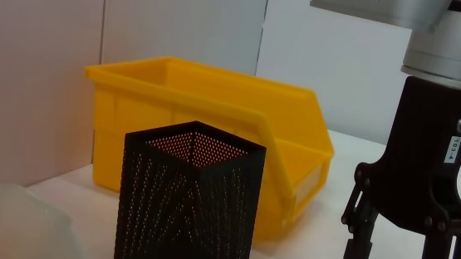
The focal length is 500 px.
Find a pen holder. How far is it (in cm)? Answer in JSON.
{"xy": [193, 174], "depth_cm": 30.7}
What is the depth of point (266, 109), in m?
0.544
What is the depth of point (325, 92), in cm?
86.4
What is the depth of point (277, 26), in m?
0.868
